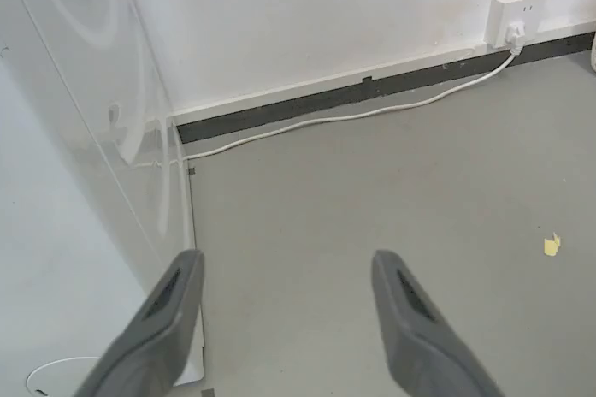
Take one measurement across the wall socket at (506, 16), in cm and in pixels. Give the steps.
Actual size ≈ 9.9 cm
Opposite edges: (489, 14), (538, 22)
Apparent size = sqrt((538 - 489)^2 + (22 - 14)^2) = 50 px
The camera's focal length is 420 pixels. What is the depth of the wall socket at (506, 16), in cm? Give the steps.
Depth = focal length * actual size / apparent size = 420 * 9.9 / 50 = 83.2 cm
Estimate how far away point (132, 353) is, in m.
0.079
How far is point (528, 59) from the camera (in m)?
0.890
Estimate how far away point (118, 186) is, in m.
0.333
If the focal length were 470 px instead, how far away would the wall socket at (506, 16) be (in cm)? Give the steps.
Depth = focal length * actual size / apparent size = 470 * 9.9 / 50 = 93.1 cm
